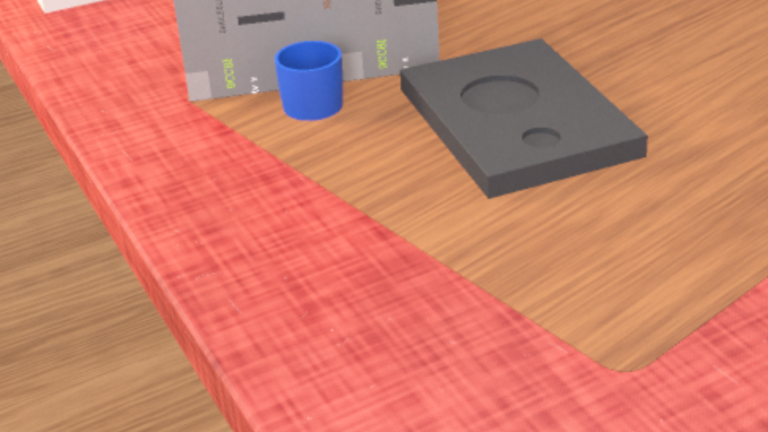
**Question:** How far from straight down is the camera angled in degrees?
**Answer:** 55 deg

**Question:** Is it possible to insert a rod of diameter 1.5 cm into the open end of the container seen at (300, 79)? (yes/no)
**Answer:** yes

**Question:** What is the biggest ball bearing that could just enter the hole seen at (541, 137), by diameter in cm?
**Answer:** 2.0 cm

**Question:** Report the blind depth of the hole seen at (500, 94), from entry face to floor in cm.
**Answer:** 0.4 cm

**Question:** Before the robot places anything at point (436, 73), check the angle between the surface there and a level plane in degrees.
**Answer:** 0 deg

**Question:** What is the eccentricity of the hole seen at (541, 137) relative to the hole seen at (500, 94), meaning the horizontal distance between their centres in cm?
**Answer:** 5.1 cm

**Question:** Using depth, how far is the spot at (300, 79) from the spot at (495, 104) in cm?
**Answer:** 10.7 cm

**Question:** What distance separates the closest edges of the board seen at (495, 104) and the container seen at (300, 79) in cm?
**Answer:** 3.3 cm

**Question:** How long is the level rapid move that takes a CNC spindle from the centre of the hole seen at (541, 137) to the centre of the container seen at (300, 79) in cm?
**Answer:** 14.0 cm

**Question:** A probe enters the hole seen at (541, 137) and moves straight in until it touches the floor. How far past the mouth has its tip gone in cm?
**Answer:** 0.4 cm

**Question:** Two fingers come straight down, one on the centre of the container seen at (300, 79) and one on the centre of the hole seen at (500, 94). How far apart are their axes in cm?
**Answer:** 10.7 cm

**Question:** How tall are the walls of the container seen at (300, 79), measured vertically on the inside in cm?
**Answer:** 2.6 cm

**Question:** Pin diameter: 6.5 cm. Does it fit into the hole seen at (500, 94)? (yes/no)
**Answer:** no

